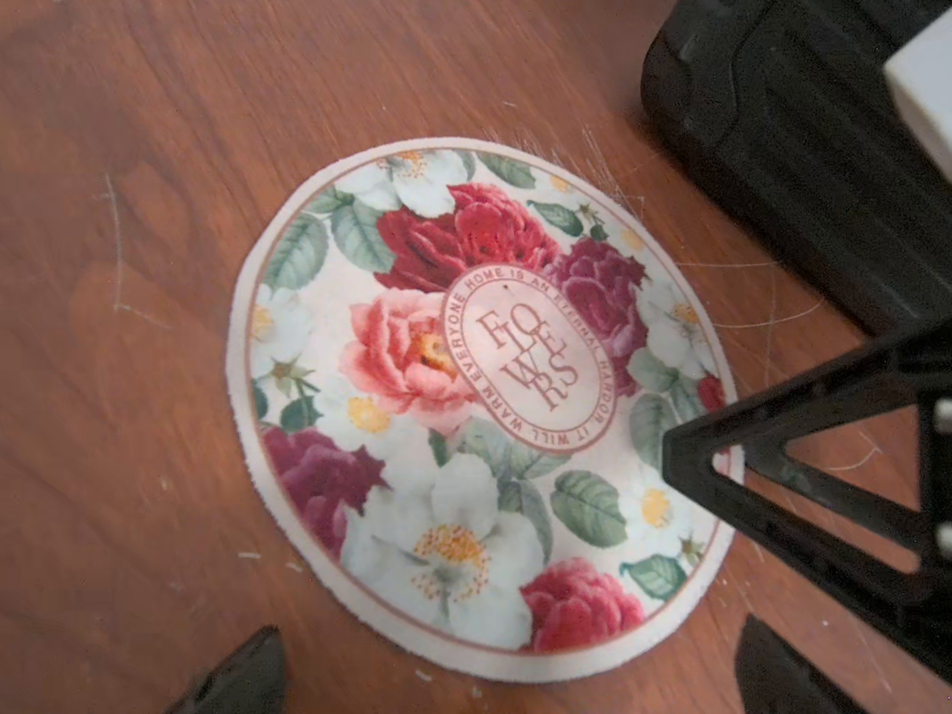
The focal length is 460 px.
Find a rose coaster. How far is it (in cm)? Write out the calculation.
Location: (477, 349)
Edge pixels: (315, 175), (658, 641)
Size in the image = √((658 - 315)² + (641 - 175)²) = 579 px
Real size ≈ 17.3 cm
Distance from the camera = focal length × real size / size in the image = 460 × 17.3 / 579 = 13.7 cm
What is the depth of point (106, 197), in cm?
12.3
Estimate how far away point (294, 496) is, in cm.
11.2
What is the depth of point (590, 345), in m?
0.17
